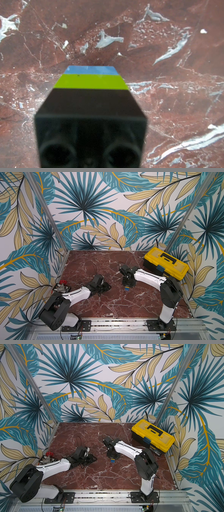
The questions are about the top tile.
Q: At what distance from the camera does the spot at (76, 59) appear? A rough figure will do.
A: Somewhere near 121 millimeters.
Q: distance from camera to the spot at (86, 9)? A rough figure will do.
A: The spot at (86, 9) sits about 108 millimeters away.
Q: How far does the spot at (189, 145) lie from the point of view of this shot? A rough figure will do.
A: Roughly 175 millimeters.
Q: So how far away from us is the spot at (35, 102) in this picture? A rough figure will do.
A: I'd estimate 128 millimeters.
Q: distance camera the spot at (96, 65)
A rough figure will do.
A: The camera is 125 millimeters from the spot at (96, 65).
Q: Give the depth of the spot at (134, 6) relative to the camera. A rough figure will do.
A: The camera is 114 millimeters from the spot at (134, 6).
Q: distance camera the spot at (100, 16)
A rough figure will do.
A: I'd say 112 millimeters.
